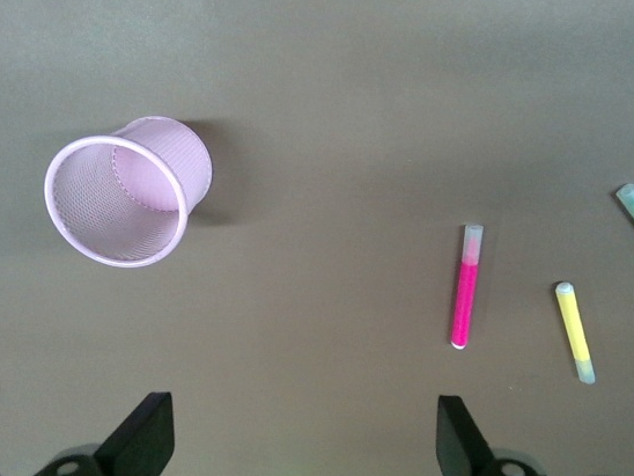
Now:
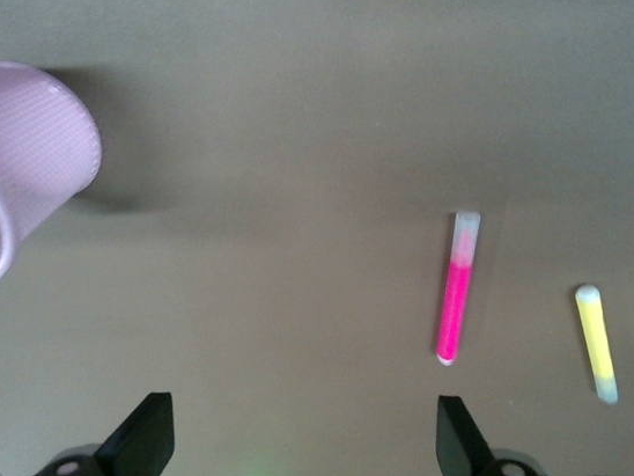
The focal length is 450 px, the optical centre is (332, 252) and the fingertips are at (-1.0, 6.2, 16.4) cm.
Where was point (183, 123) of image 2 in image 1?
[273, 159]
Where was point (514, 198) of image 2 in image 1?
[506, 214]
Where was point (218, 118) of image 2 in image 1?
[298, 155]
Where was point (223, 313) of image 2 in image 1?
[284, 309]
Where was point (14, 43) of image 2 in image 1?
[165, 104]
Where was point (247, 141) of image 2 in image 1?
[316, 171]
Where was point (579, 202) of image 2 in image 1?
[552, 217]
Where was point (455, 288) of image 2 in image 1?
[465, 284]
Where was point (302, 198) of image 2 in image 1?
[352, 213]
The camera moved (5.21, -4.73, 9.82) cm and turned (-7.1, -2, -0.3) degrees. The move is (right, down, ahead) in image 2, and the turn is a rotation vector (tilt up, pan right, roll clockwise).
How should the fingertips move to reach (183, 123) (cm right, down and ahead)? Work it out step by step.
Match in image 1: (273, 159)
Lens distortion: small
Without the rotation = (273, 159) rotated by (7.1, 2, 0.3) degrees = (288, 99)
Shift in x = 288 - 183 = 105 px
Pixels from centre = 288 - 332 = -44 px
Depth = (focal length * move right - pixels from centre * move ahead) / shift = (450 * 5.21 - (-44) * 9.82) / 105 = (2344.5 - (-432.08)) / 105 = 2776.58 / 105 = 26.4 cm
Right of the camera = (x - centre x) * depth / focal length = (183 - 332) * 26.4 / 450 = -8.7 cm
Down from the camera = (y - centre y) * depth / focal length = (123 - 252) * 26.4 / 450 = -7.6 cm
Offset = (right, down, depth) - fingertips = (-8.7, -7.6, 26.4) - (-1.0, 6.2, 16.4) = (-7.7, -13.8, 10.0) cm
Between the fingers? no
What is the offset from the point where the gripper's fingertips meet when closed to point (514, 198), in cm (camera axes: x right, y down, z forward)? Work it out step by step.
Match in image 1: (506, 214)
Lens distortion: small
Without the rotation = (506, 214) rotated by (7.1, 2, 0.3) degrees = (528, 157)
Shift in y = 157 - 198 = -41 px
Pixels from centre = 157 - 252 = -95 px
Depth = (focal length * move down - pixels from centre * move ahead) / shift = (450 * (-4.73) - (-95) * 9.82) / (-41) = (-2128.5 - (-932.9)) / (-41) = -1195.6 / (-41) = 29.2 cm
Right of the camera = (x - centre x) * depth / focal length = (514 - 332) * 29.2 / 450 = 11.8 cm
Down from the camera = (y - centre y) * depth / focal length = (198 - 252) * 29.2 / 450 = -3.5 cm
Offset = (right, down, depth) - fingertips = (11.8, -3.5, 29.2) - (-1.0, 6.2, 16.4) = (12.8, -9.7, 12.8) cm
Between the fingers? no
